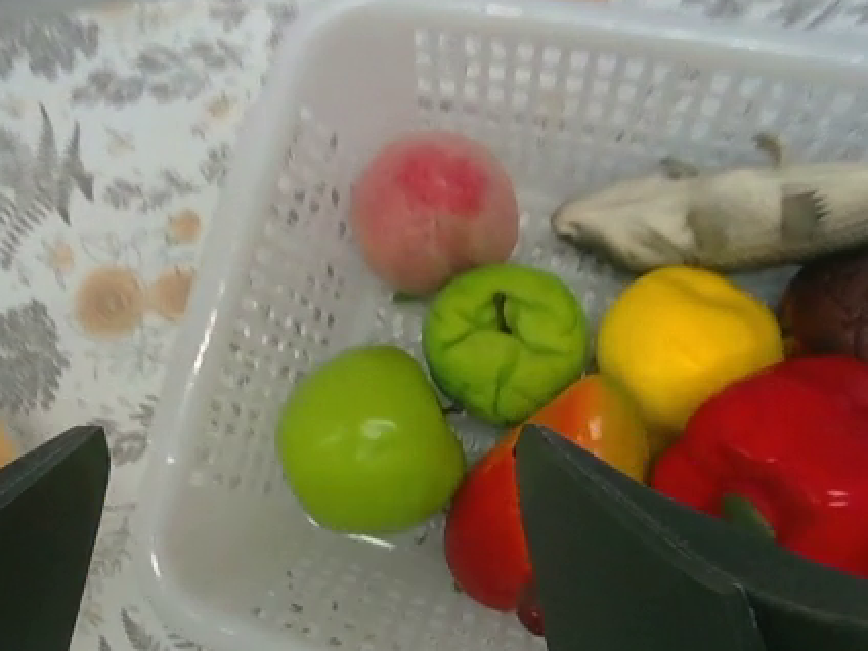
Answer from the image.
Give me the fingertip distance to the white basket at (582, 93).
It measures 23.8 centimeters.
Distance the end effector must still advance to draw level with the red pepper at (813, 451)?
Approx. 5.3 centimeters.
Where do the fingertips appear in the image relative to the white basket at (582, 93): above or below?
In the image, the fingertips are below the white basket at (582, 93).
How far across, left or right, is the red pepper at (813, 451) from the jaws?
About 15.7 centimeters right.
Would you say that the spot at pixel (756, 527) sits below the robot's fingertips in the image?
Yes.
